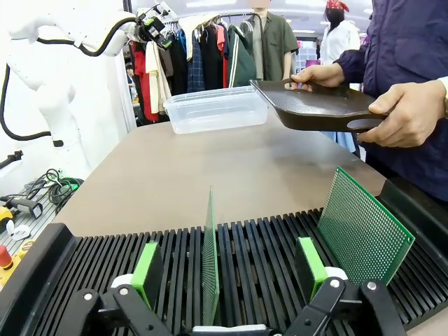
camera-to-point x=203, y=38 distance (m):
1.76
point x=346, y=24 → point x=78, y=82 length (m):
2.40
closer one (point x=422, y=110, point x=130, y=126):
point x=422, y=110
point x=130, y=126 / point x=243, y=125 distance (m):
1.69
